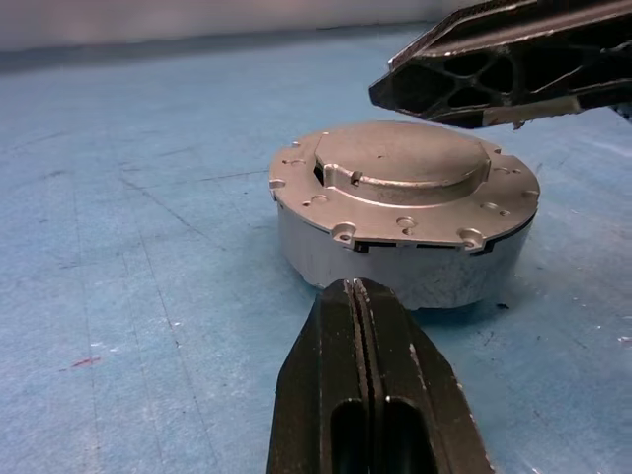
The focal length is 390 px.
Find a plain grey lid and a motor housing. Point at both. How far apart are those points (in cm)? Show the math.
Plain grey lid: at (404, 164), depth ≈ 13.7 cm
Motor housing: at (396, 265), depth ≈ 11.7 cm
Gap in the image plane ≈ 3.5 cm
Depth gap = 13.7 - 11.7 = 2.0 cm
Distance = √(gap in the image plane² + depth gap²) = √(3.5² + 2.0²) = 4.0 cm
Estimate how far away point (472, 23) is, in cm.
9.8
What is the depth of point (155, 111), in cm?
31.4
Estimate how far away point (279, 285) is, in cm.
15.4
